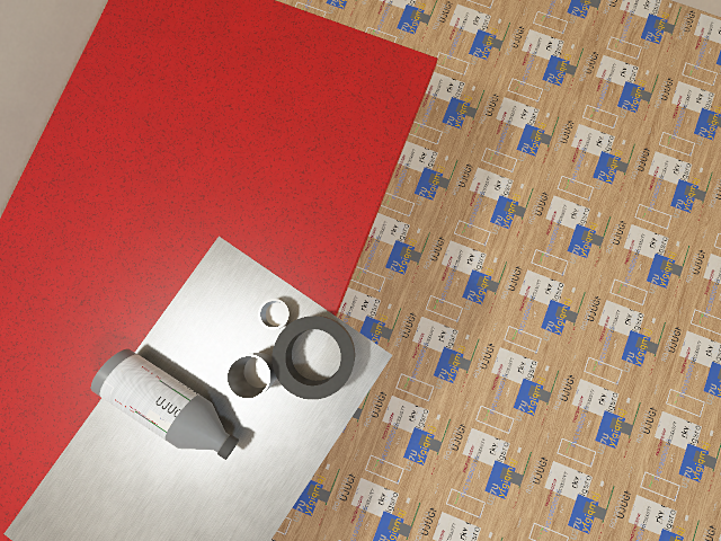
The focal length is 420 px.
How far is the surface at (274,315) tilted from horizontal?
0 deg
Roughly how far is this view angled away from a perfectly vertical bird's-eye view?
7 deg
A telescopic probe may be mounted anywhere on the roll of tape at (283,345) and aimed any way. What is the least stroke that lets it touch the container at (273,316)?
6 millimetres
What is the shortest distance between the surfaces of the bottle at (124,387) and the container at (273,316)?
127 millimetres
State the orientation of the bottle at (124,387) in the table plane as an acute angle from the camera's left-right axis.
32 deg
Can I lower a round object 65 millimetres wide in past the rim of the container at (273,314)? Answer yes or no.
No
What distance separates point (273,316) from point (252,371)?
85 millimetres
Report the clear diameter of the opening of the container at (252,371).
54 millimetres
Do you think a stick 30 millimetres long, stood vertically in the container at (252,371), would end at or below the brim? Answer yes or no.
Yes
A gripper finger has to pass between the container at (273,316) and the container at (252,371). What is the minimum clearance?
35 millimetres
